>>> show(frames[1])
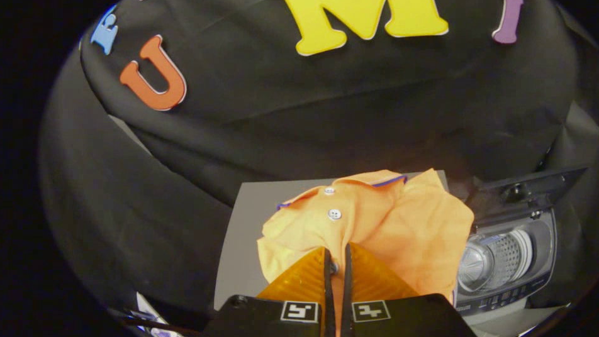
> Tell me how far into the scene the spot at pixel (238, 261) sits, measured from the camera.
0.290 m
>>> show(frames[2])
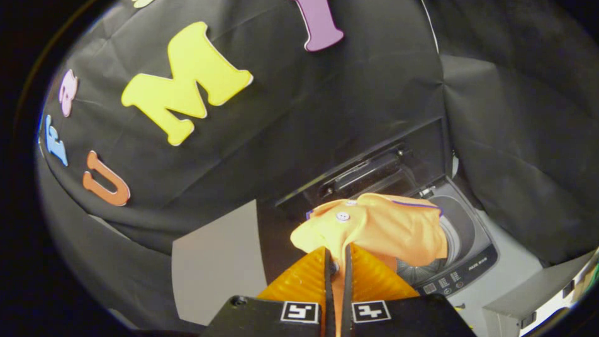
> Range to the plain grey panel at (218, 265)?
0.334 m
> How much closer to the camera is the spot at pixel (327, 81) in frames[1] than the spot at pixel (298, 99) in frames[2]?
0.151 m
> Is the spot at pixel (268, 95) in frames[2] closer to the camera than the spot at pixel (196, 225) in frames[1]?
yes
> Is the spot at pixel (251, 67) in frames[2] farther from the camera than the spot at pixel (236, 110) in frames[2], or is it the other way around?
the spot at pixel (236, 110) in frames[2]
